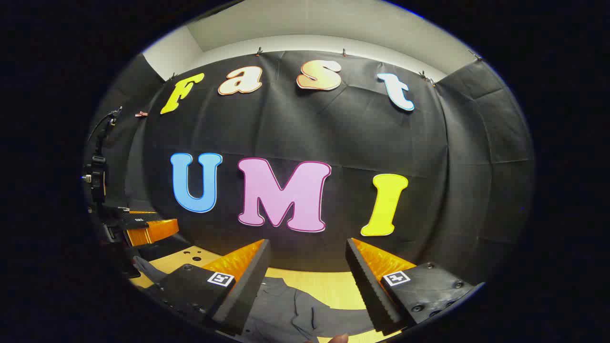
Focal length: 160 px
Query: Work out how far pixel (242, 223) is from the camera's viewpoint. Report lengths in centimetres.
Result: 56.8
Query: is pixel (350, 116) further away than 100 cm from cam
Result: No
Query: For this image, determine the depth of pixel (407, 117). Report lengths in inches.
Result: 21.6
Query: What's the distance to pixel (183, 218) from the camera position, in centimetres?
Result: 56.7
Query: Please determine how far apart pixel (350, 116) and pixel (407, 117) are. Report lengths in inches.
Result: 11.6
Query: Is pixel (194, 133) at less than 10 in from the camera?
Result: No
